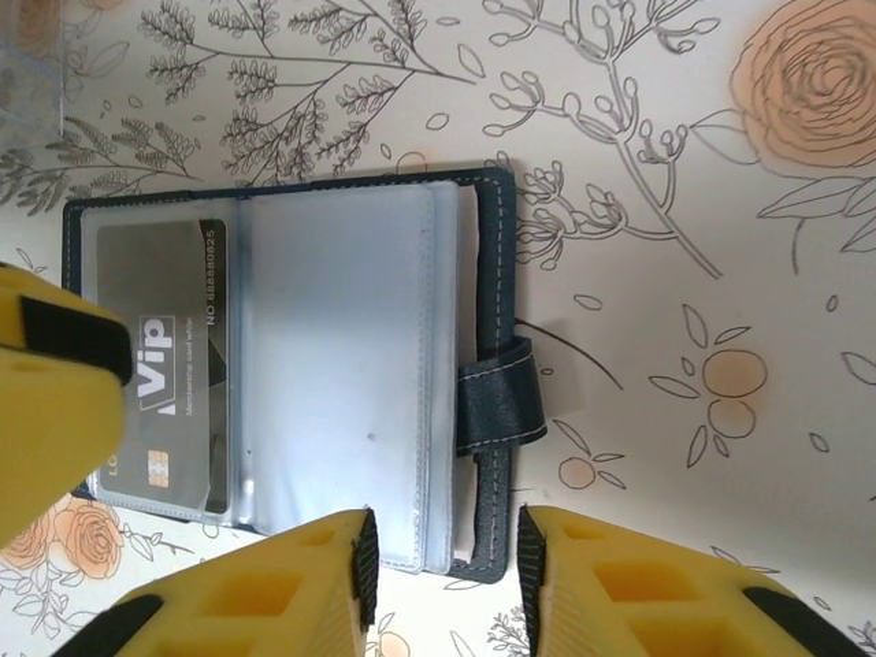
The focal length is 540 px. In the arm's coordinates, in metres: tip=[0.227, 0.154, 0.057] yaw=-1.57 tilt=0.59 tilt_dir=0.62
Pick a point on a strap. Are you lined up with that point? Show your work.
Strap: pixel (500, 397)
Spot straight below the gripper: (506, 477)
Offset right in the image ~ 0.000 m
Offset up in the image ~ 0.020 m
Image right, in the arm's axes = (cos(yaw), sin(yaw)) = (cos(-1.57), sin(-1.57)) = (0.001, -1.000)
Image up, in the arm's axes = (-sin(yaw), cos(yaw)) = (1.000, 0.001)
Move = offset right * image right + offset up * image up = 0.000 * (0.001, -1.000) + 0.020 * (1.000, 0.001) = (0.020, 0.000) m
Target = tip + move = (0.227, 0.154) + (0.020, 0.000) = (0.247, 0.154) m
Length of the move = sqrt(0.020**2 + 0.000**2) = 0.02000 m
Lined up (within 0.02 m)? 0.02000 >= 0.02, so no
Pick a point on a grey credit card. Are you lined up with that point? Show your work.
Grey credit card: pixel (164, 370)
Spot straight below the gripper: (506, 477)
Offset right in the image ~ -0.104 m
Offset up in the image ~ 0.027 m
Image right, in the arm's axes = (cos(yaw), sin(yaw)) = (cos(-1.57), sin(-1.57)) = (0.001, -1.000)
Image up, in the arm's axes = (-sin(yaw), cos(yaw)) = (1.000, 0.001)
Move = offset right * image right + offset up * image up = -0.104 * (0.001, -1.000) + 0.027 * (1.000, 0.001) = (0.027, 0.104) m
Target = tip + move = (0.227, 0.154) + (0.027, 0.104) = (0.254, 0.258) m
Length of the move = sqrt(0.027**2 + 0.104**2) = 0.107 m
Lined up (within 0.02 m)? 0.107 >= 0.02, so no
